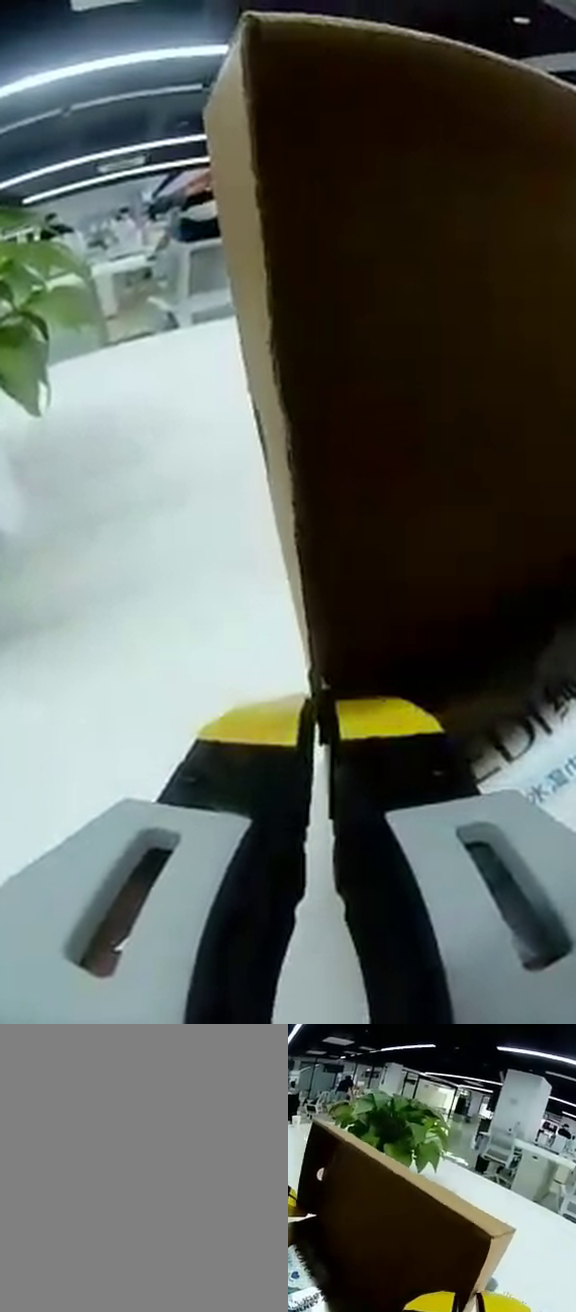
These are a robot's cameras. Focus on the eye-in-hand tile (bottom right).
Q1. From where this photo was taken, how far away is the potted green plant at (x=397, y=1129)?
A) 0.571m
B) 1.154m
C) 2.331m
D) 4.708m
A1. A)

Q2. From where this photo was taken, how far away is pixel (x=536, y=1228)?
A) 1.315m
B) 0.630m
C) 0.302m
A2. B)

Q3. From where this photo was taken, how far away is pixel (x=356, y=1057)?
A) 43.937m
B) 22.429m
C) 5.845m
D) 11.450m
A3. C)

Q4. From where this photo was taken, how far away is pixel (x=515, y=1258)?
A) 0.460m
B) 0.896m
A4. A)

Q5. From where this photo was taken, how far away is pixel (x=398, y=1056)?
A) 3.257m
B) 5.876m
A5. B)

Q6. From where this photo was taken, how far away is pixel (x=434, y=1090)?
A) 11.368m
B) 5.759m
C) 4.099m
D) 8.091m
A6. B)

